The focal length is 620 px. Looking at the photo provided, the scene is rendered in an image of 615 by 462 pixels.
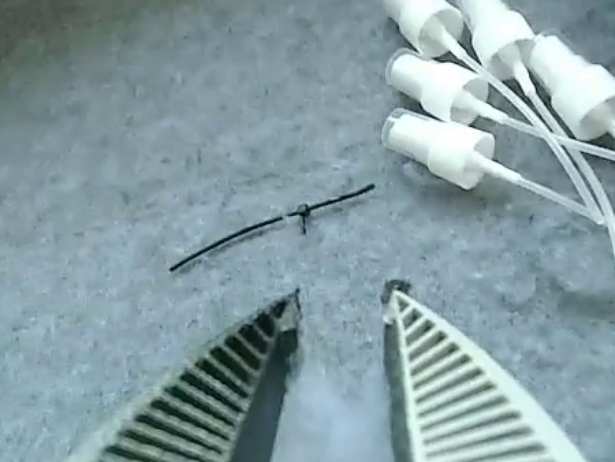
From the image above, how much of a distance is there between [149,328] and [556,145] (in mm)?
195

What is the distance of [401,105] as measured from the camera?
0.26 meters

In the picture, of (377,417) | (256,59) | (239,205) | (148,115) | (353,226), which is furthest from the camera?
(148,115)

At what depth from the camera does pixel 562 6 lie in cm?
24.0

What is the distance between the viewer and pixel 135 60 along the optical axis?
0.36 m

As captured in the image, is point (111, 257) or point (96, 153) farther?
point (96, 153)

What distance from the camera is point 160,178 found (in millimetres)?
320

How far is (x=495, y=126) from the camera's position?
0.24 m

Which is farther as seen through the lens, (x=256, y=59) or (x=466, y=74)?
(x=256, y=59)

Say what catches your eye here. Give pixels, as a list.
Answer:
- black cable tie (271,220)

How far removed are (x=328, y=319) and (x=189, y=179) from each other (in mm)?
110

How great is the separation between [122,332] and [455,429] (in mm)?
233

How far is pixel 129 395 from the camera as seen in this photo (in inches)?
11.30

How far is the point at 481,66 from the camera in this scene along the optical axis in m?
0.24

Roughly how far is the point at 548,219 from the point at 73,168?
261 mm

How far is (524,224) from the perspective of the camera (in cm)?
22.2

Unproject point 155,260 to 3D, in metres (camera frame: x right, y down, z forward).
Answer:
(-0.075, 0.014, 0.304)

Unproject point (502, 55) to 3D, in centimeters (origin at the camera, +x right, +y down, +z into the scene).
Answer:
(7.3, -6.6, 22.9)
